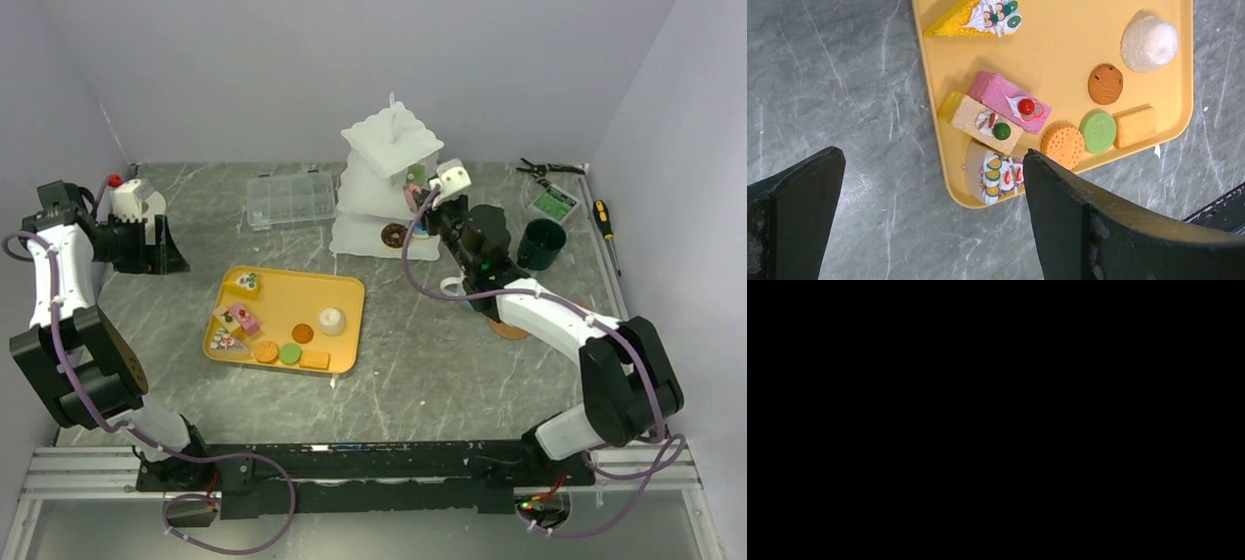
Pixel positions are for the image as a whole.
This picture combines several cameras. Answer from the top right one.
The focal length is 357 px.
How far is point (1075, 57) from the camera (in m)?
0.35
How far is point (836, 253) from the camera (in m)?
0.30
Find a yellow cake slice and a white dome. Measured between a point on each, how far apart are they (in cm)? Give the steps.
Yellow cake slice: at (971, 11), depth ≈ 26.9 cm
White dome: at (1149, 44), depth ≈ 35.0 cm
Difference across the image ≈ 18.2 cm
Depth difference = 35.0 - 26.9 = 8.1 cm
Straight-line distance = √(difference across the image² + depth difference²) = √(18.2² + 8.1²) = 19.9 cm
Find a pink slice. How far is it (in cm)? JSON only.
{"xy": [1001, 98], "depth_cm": 29.2}
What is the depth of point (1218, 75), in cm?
43.3
